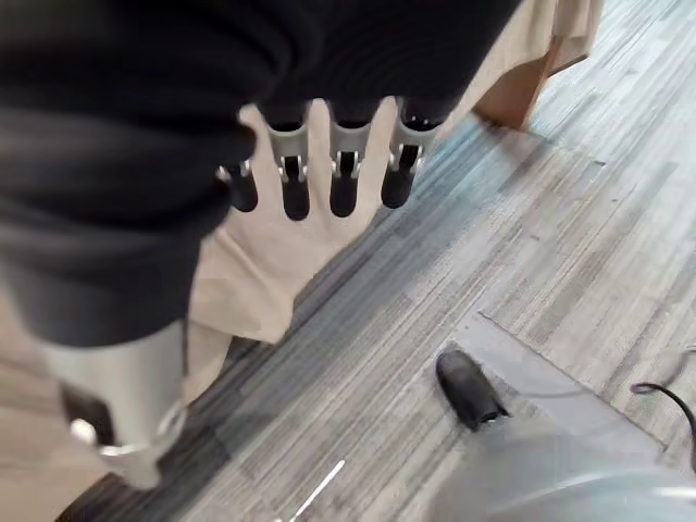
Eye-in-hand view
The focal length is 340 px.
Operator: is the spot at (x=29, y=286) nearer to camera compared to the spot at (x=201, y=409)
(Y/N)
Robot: Y
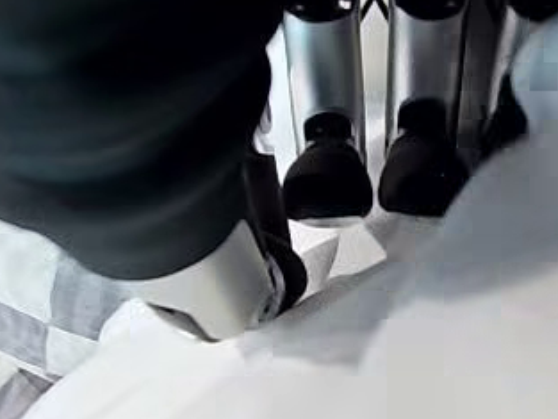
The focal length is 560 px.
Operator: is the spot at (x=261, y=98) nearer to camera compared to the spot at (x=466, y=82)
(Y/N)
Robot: Y
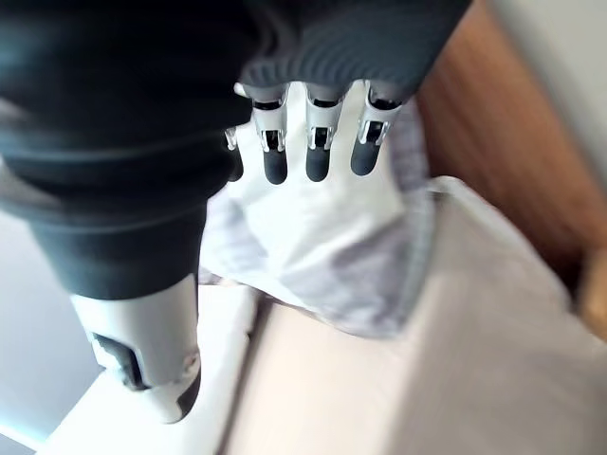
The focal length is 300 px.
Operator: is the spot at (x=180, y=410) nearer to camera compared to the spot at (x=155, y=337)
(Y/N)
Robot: N
